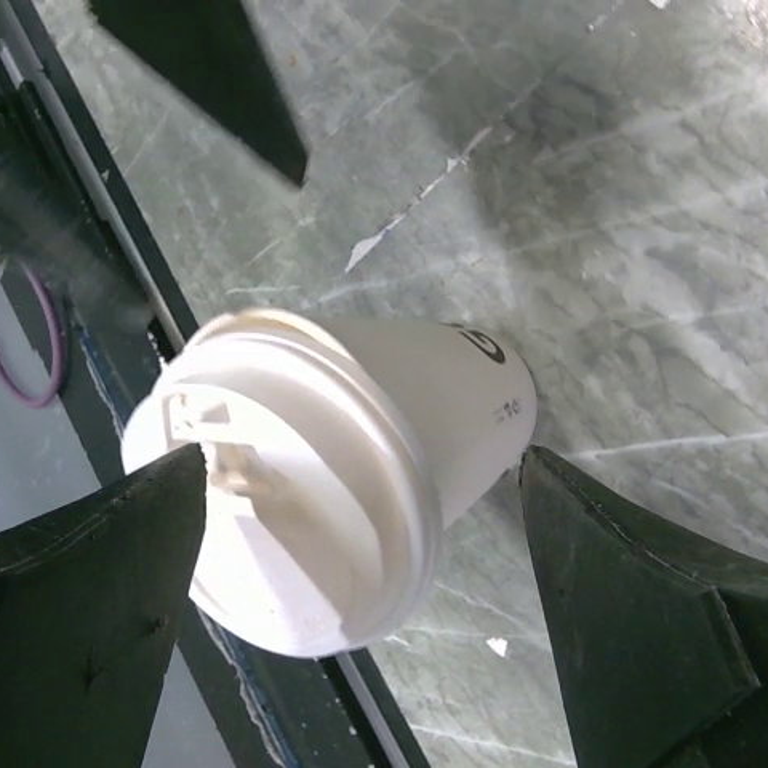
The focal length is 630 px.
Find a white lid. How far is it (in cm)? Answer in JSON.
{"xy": [322, 532], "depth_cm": 13.8}
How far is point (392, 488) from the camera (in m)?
0.14
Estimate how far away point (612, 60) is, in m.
0.20
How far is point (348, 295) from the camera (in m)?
0.28
